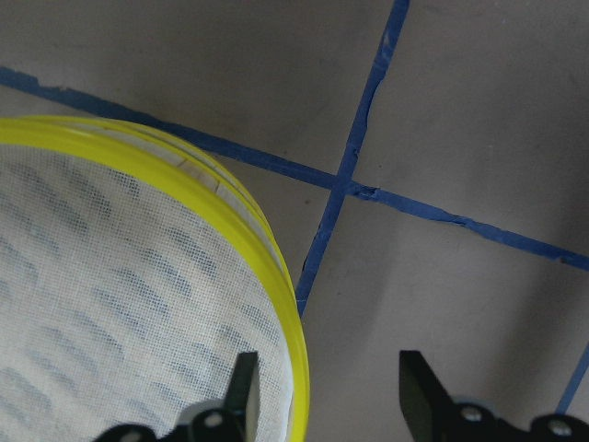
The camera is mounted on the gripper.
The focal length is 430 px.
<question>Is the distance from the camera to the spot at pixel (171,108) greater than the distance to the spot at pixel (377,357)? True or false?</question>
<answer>False.</answer>
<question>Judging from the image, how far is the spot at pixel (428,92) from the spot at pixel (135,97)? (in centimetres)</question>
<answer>17.9cm.</answer>
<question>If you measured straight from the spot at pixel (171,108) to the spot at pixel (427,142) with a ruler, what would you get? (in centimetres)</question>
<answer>16.2cm.</answer>
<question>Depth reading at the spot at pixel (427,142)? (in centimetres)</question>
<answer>27.8cm.</answer>
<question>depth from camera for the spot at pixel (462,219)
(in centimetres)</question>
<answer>29.3cm.</answer>
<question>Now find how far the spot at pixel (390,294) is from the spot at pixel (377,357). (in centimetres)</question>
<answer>4.9cm.</answer>
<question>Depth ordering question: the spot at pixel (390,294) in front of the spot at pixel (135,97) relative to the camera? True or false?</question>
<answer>False.</answer>
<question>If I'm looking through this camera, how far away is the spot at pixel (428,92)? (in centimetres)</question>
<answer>27.1cm.</answer>
